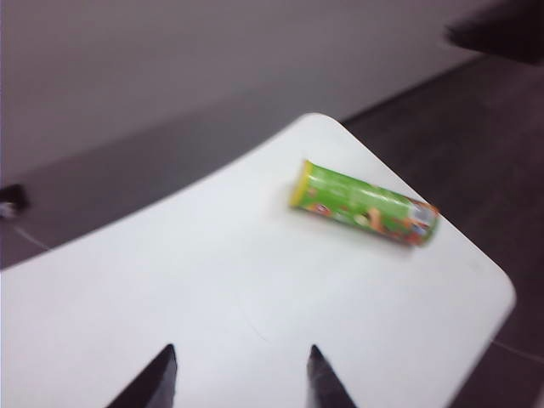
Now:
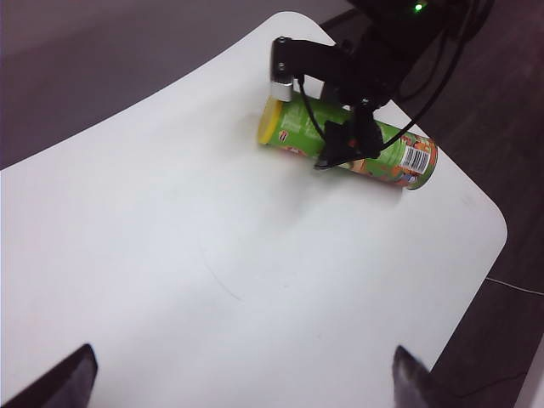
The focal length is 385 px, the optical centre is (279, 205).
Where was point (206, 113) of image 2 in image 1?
[251, 182]
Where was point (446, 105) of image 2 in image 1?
[472, 184]
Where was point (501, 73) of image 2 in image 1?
[525, 155]
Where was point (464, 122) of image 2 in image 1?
[491, 200]
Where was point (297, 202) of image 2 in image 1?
[321, 254]
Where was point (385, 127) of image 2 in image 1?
[394, 195]
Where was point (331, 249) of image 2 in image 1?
[350, 294]
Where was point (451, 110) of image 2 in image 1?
[477, 188]
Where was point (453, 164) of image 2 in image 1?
[460, 230]
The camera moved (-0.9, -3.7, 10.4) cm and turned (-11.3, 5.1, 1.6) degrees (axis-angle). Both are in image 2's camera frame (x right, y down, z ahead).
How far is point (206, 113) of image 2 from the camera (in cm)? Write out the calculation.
Same point in image 1: (251, 182)
Lens distortion: small
Without the rotation = (251, 182) rotated by (11.3, -5.1, -1.6) degrees = (213, 104)
Shift in y = 104 − 113 = -9 px, too small to triangulate
Depth ≈ 45.9 cm
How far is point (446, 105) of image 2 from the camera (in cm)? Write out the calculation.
Same point in image 1: (472, 184)
Lens distortion: small
Without the rotation = (472, 184) rotated by (11.3, -5.1, -1.6) degrees = (434, 103)
Shift in x = 434 − 446 = -12 px
Pixels from centre = 434 − 279 = 155 px
Depth = (focal length × move right − pixels from centre × move ahead) ÷ shift = (385 × (-0.9) − 155 × 10.4) ÷ (-12) = (-346.5 − 1612) ÷ (-12) = -1958.5 ÷ (-12) = 163.2 cm
